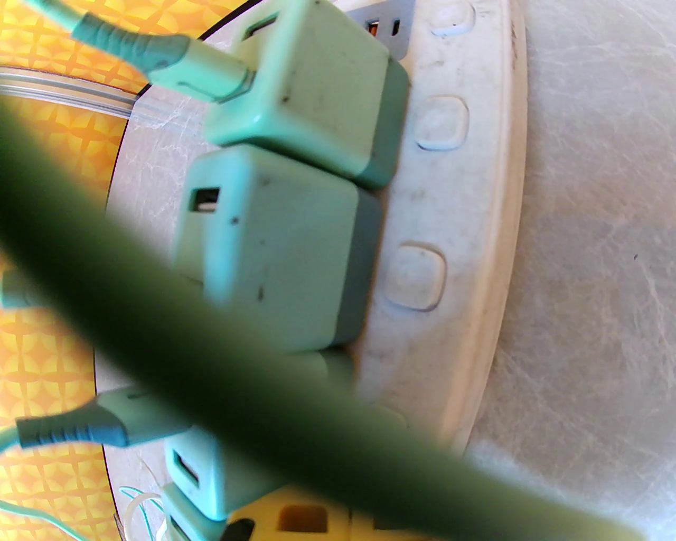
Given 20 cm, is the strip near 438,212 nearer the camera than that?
Yes

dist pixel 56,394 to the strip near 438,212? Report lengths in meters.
0.598

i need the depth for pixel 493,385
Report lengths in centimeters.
9.9

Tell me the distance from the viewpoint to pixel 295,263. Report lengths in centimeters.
6.7

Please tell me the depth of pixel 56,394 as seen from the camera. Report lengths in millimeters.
396

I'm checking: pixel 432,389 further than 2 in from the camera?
Yes

